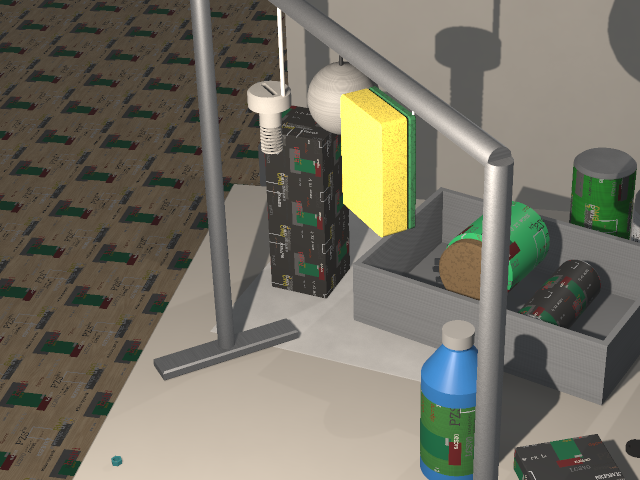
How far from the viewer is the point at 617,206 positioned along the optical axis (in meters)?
1.650

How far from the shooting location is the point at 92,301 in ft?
10.686

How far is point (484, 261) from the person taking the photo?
0.928 meters

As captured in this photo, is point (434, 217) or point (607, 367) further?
point (434, 217)

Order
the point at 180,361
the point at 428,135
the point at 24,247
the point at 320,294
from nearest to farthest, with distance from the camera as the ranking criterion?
the point at 180,361, the point at 320,294, the point at 428,135, the point at 24,247

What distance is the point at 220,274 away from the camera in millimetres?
1470

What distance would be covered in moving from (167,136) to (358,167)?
2986mm

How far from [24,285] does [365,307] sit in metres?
1.915

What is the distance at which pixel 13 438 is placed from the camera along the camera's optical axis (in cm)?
283.9

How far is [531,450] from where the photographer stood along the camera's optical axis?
1.341m

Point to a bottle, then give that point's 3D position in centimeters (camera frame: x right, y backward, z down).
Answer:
(449, 405), at (11.9, -128.9, 15.2)

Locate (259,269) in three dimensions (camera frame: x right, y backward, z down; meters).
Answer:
(-0.073, -1.680, 0.035)

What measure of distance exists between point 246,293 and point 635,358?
44.9 cm

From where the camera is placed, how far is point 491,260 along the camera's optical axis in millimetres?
924

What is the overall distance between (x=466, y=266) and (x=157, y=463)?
39.1 centimetres

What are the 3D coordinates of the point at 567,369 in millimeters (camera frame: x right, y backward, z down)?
(255, -1441, 133)

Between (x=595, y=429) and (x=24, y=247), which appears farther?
(x=24, y=247)

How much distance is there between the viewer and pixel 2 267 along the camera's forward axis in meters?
3.395
